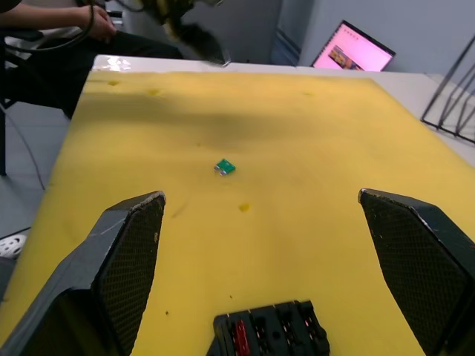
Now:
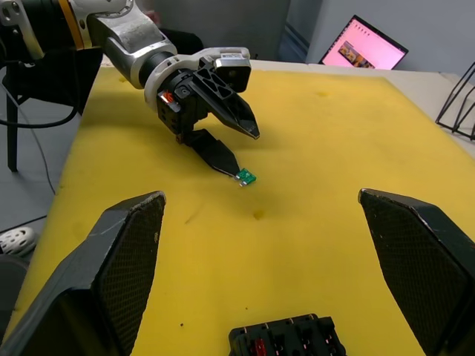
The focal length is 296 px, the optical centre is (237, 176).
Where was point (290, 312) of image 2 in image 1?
[273, 299]
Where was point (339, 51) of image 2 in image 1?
[329, 55]
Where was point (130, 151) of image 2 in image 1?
[120, 150]
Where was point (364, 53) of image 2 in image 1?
[353, 56]
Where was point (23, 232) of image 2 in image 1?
[17, 240]
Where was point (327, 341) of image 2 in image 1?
[307, 323]
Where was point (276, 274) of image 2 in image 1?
[260, 263]
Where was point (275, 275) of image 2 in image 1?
[260, 264]
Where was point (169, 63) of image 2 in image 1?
moved
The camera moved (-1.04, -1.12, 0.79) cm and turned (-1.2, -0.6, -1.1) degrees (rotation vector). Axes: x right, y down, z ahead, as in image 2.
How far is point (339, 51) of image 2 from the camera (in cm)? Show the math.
Same point in image 1: (329, 55)
Lens distortion: small
Without the rotation = (329, 55) rotated by (1.2, 0.6, 1.1) degrees = (336, 49)
Disparity in x = 336 - 339 = -3 px, too small to triangulate
Depth ≈ 121.1 cm
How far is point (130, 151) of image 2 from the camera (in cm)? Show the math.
Same point in image 1: (120, 150)
Lens distortion: small
Without the rotation = (120, 150) rotated by (1.2, 0.6, 1.1) degrees = (124, 142)
Disparity in y = 142 - 151 = -9 px, too small to triangulate
Depth ≈ 31.0 cm
